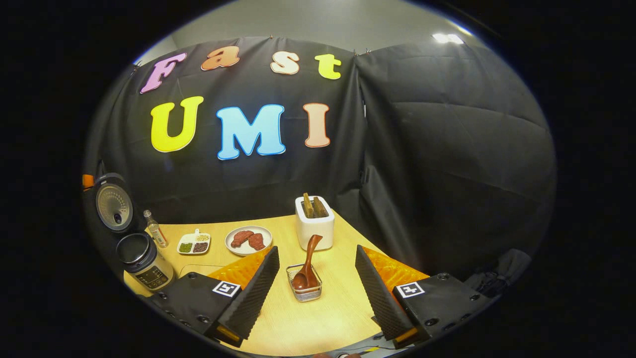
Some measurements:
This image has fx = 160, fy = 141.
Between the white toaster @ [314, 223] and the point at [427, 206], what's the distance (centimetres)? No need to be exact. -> My estimate is 63cm.
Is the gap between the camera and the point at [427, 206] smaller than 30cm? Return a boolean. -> False
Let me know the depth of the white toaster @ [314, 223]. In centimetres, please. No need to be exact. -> Around 50cm.
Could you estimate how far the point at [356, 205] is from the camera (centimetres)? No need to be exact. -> I'd say 106cm.
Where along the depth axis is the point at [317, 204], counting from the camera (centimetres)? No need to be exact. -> I'd estimate 56cm.
